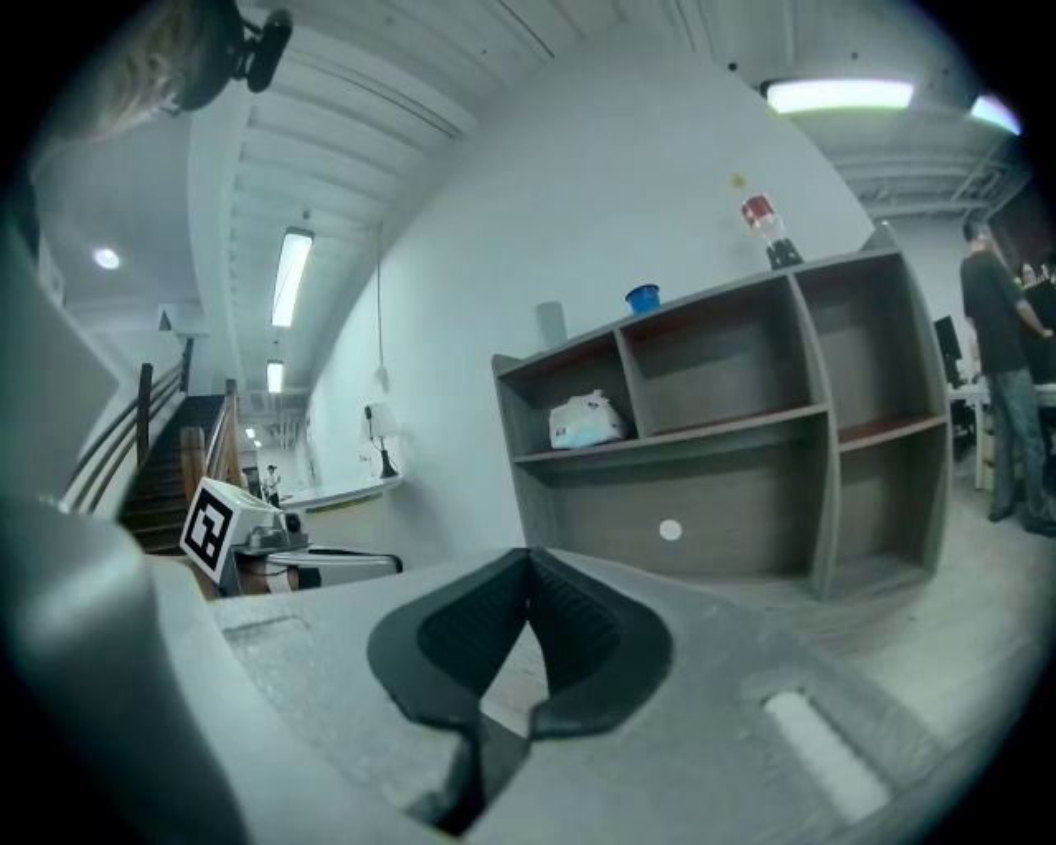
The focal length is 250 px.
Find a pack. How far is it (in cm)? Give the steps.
Pixel: (589, 420)
Edges: (550, 426), (617, 413)
Apparent size = √((617 − 550)² + (426 − 413)²) = 68 px
Actual size ≈ 14.2 cm
Distance = focal length × actual size ÷ apparent size = 250 × 14.2 ÷ 68 = 52.2 cm
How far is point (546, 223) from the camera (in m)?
0.638
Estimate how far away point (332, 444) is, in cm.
229.7
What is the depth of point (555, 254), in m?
0.631
